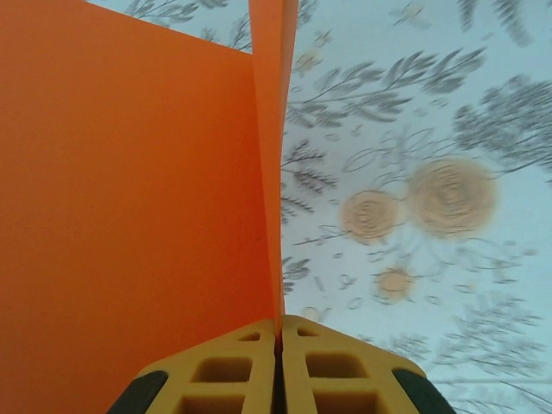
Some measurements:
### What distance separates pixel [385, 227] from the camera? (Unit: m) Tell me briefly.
From the lens, pixel [385, 227] is about 0.184 metres away.

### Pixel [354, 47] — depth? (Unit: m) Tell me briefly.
The camera sees pixel [354, 47] at a depth of 0.193 metres.

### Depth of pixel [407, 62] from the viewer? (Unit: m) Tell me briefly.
The range from the camera to pixel [407, 62] is 0.184 metres.

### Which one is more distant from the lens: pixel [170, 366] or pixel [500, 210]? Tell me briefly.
Of pixel [170, 366] and pixel [500, 210], the one with the larger depth is pixel [500, 210].

